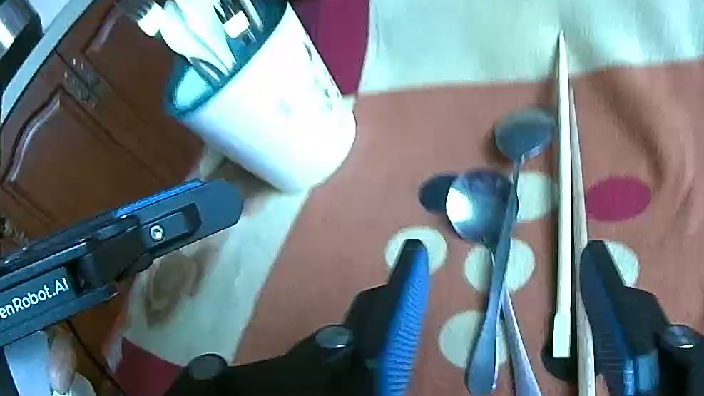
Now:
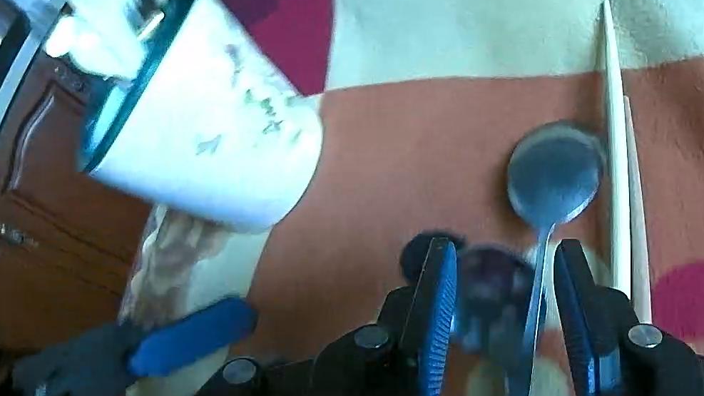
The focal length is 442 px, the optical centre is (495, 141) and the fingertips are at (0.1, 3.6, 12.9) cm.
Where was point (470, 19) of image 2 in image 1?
[469, 46]
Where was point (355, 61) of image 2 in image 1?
[384, 72]
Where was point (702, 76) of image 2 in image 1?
[618, 77]
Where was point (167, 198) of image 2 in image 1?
[241, 159]
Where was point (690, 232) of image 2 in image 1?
[609, 163]
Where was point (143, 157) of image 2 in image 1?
[237, 118]
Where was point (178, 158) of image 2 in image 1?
[258, 124]
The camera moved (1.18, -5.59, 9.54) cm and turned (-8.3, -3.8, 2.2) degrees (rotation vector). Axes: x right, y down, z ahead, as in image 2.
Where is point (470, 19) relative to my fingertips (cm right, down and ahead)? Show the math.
In image 1: (469, 46)
Lens distortion: small
Corrected for the turn = (469, 46) rotated by (8.3, 3.8, -2.2) degrees = (493, -23)
Disparity in y = -23 − 19 = -42 px
Pixels from centre = -23 − 141 = -164 px
Depth = (focal length × move down − pixels from centre × move ahead) ÷ disparity = (442 × (-5.59) − (-164) × 9.54) ÷ (-42) = (-2470.78 − (-1564.56)) ÷ (-42) = -906.22 ÷ (-42) = 21.6 cm
Right of the camera ≈ -1.3 cm
Down from the camera ≈ -6.2 cm
From the fingertips = (right, down, depth) − fingertips = (-1.3, -6.2, 21.6) − (0.1, 3.6, 12.9) = (-1.4, -9.8, 8.7) cm
Is that point where the fingertips would close? no
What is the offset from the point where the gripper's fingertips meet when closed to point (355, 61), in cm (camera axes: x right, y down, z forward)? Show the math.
In image 1: (384, 72)
Lens distortion: small
Corrected for the turn = (384, 72) rotated by (8.3, 3.8, -2.2) degrees = (408, 10)
Disparity in x = 408 − 355 = 53 px
Pixels from centre = 408 − 495 = -87 px
Depth = (focal length × move right − pixels from centre × move ahead) ÷ disparity = (442 × 1.18 − (-87) × 9.54) ÷ 53 = (521.56 − (-829.98)) ÷ 53 = 1351.54 ÷ 53 = 25.5 cm
Right of the camera ≈ -8.5 cm
Down from the camera ≈ -4.9 cm
From the fingertips = (right, down, depth) − fingertips = (-8.5, -4.9, 25.5) − (0.1, 3.6, 12.9) = (-8.6, -8.5, 12.6) cm
Is that point where the fingertips would close? no
